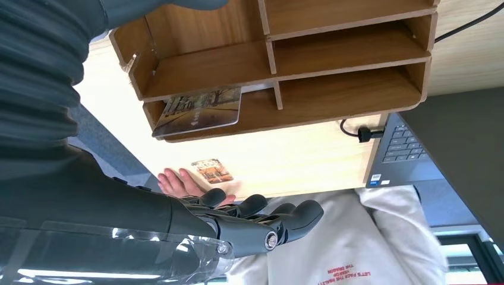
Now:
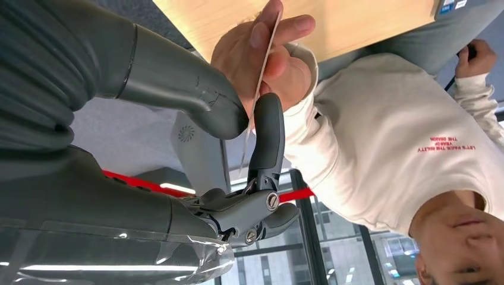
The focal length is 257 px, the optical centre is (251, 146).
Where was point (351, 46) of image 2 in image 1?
[296, 191]
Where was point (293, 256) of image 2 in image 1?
out of view
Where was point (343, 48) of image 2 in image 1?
[289, 191]
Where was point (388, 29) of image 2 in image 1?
[328, 186]
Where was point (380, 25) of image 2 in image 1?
[321, 182]
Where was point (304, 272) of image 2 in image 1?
out of view
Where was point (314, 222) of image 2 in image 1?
out of view
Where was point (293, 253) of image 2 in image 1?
out of view
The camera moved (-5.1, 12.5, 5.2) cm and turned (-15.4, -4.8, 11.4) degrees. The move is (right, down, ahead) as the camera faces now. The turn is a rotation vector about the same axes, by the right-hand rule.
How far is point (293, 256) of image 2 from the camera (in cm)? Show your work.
In image 1: out of view, so can't triangulate
Depth ≈ 288.6 cm
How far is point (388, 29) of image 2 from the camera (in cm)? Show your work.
In image 1: (328, 186)
Lens distortion: small
Corrected for the turn = (328, 186) rotated by (15.4, 4.8, -11.4) degrees = (352, 98)
Parallax in y = 98 - 29 = 69 px
Pixels from centre = 98 - 146 = -48 px
Depth = (focal length × move down - pixels from centre × move ahead) / parallax = (257 × 12.5 - (-48) × 5.2) / 69 = (3212.5 - (-249.6)) / 69 = 3462.1 / 69 = 50.2 cm
